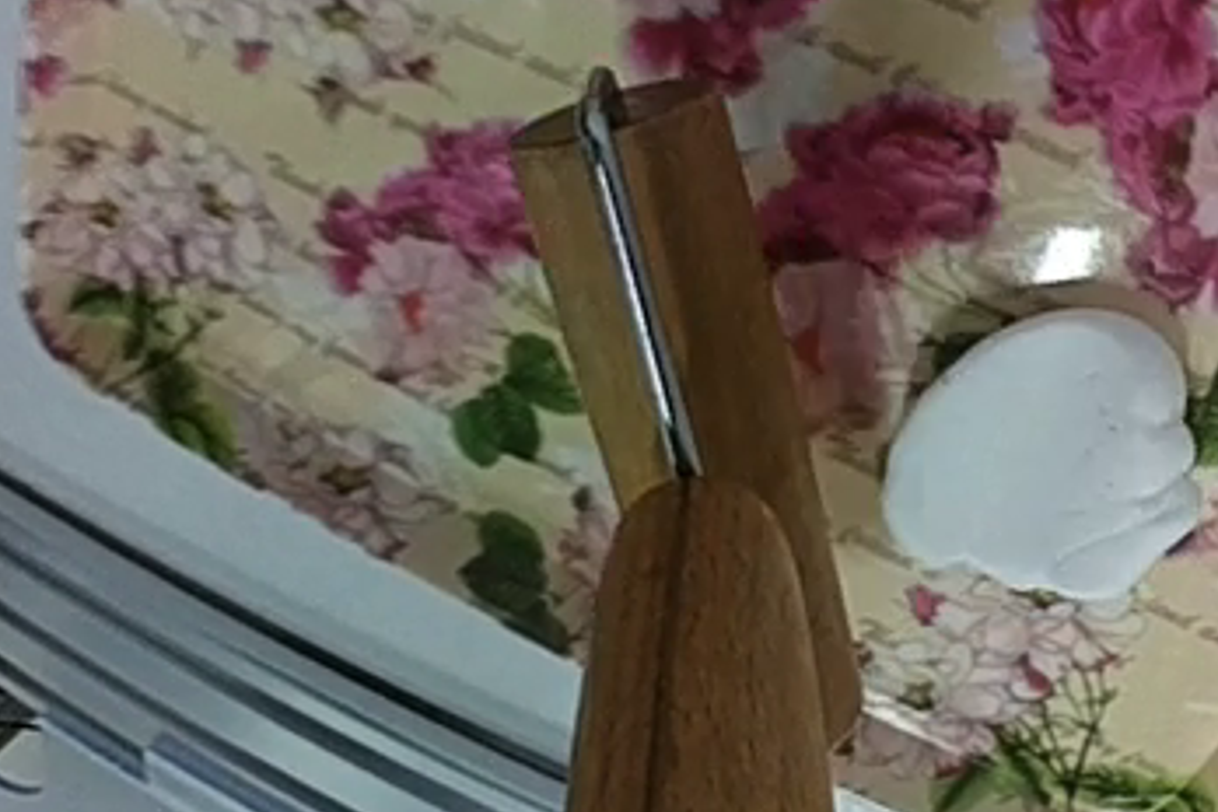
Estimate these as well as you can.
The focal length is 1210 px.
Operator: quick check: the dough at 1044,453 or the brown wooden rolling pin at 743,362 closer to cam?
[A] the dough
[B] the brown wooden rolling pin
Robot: B
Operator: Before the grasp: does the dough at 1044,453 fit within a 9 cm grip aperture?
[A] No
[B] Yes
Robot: B
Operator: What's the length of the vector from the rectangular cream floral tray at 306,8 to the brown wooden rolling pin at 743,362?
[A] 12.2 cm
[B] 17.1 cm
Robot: A
